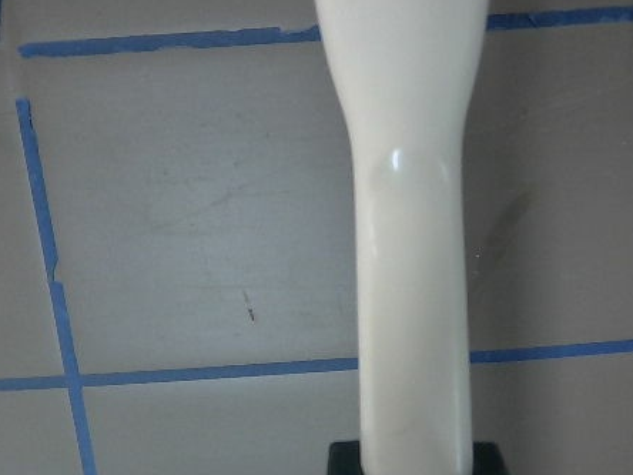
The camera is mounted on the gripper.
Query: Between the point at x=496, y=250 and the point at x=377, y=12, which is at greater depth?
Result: The point at x=496, y=250
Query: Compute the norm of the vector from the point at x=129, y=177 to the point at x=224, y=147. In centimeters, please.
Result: 6.9 cm
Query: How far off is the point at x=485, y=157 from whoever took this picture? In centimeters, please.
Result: 45.0 cm
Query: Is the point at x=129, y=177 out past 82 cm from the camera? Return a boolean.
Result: False
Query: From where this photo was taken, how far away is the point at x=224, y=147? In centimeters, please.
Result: 45.7 cm
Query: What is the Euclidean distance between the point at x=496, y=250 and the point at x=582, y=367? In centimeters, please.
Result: 11.6 cm
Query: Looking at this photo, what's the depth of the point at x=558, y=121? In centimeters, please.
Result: 44.1 cm
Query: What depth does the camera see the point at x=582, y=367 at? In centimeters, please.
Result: 48.8 cm
